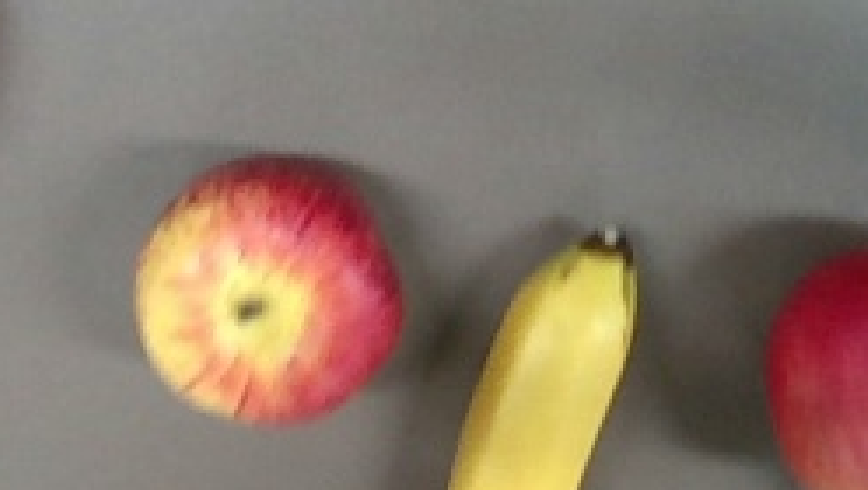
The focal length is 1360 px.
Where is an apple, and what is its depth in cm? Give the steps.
Position in the image: (271, 299)
Edge pixels: (269, 155), (269, 421)
Span in pixels = 421 − 155 = 266 px
Real span ≈ 7.1 cm
Distance = focal length × real span / span in pixels = 1360 × 7.1 / 266 = 36.3 cm
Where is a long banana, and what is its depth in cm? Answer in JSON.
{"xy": [558, 358], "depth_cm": 37.9}
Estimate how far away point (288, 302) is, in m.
0.352
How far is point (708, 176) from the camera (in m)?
0.396
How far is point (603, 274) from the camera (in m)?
0.378
